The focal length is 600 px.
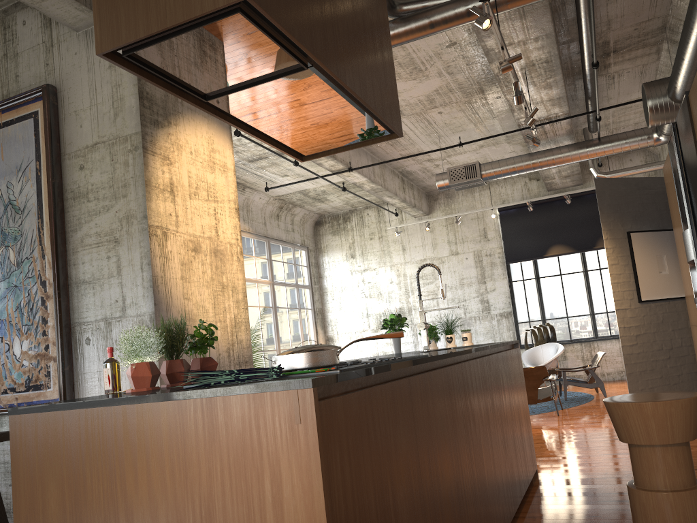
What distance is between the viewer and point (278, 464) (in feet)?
5.74

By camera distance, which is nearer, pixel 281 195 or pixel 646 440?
pixel 646 440

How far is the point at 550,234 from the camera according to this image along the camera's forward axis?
14.7 meters

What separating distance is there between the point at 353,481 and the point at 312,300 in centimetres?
1487

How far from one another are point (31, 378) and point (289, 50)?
15.5ft

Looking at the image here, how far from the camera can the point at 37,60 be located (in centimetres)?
606

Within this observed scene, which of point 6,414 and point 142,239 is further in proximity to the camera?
point 6,414

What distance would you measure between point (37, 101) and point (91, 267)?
1.81 meters

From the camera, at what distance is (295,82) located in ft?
8.75

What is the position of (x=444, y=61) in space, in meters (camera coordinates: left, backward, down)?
(-1.36, -8.61, -3.13)

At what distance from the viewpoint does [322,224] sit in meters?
17.2

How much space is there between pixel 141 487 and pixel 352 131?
7.07 ft

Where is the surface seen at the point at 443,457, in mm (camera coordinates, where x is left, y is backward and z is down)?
(-444, -2821, 827)

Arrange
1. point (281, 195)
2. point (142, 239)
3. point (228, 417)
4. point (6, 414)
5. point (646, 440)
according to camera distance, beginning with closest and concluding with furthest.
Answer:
1. point (228, 417)
2. point (646, 440)
3. point (142, 239)
4. point (6, 414)
5. point (281, 195)

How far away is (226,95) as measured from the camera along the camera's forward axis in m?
2.72

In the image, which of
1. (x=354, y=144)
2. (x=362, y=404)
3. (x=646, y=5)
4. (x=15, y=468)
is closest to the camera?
(x=362, y=404)

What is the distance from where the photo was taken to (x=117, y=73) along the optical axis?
18.5 ft

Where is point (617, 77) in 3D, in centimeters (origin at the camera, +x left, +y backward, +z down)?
(-439, -985, -332)

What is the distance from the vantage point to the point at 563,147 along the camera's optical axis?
10.7m

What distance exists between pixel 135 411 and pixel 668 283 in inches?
290

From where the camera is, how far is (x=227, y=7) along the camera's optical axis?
6.75ft

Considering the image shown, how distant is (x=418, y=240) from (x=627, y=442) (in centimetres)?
1346

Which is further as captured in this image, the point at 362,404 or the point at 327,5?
the point at 327,5
